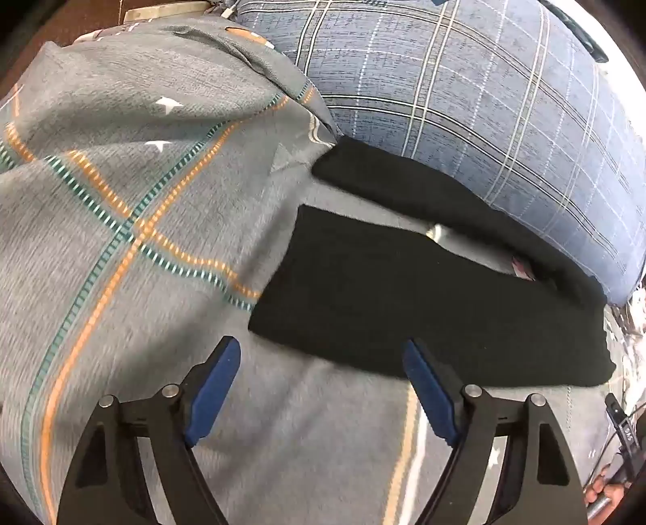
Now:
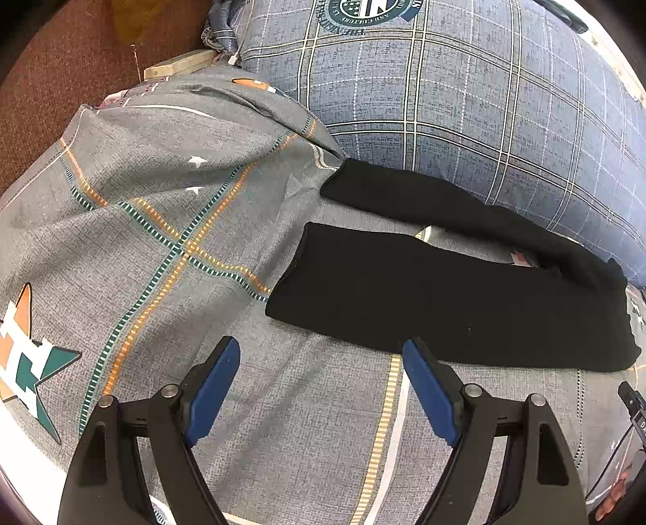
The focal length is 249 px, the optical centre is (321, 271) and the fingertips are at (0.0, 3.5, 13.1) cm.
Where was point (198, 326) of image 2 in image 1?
[157, 357]
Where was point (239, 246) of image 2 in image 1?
[212, 230]
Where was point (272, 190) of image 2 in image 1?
[258, 159]
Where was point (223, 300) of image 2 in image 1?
[190, 313]
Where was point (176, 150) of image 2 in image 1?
[142, 89]
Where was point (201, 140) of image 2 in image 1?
[178, 83]
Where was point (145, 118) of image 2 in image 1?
[113, 52]
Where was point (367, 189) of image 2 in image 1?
[367, 172]
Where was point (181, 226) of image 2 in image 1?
[133, 197]
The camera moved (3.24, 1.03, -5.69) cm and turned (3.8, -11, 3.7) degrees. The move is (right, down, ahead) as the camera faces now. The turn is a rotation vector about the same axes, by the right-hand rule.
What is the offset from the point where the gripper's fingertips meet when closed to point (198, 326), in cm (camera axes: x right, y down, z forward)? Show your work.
Match in image 1: (157, 357)
Lens distortion: too large to triangulate
Estimated depth ≈ 16.5 cm
Right of the camera ≈ -9.1 cm
Down from the camera ≈ 4.1 cm
Offset = (right, down, depth) − fingertips = (-9.1, 4.1, 16.5) − (0.0, 3.5, 13.1) = (-9.1, 0.6, 3.4) cm
Is that point where the fingertips would close? no
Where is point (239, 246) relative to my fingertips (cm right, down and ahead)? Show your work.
Match in image 1: (212, 230)
Lens distortion: too large to triangulate
Estimated depth ≈ 21.0 cm
Right of the camera ≈ -7.2 cm
Down from the camera ≈ -2.2 cm
Offset = (right, down, depth) − fingertips = (-7.2, -2.2, 21.0) − (0.0, 3.5, 13.1) = (-7.2, -5.7, 7.9) cm
Is that point where the fingertips would close? no
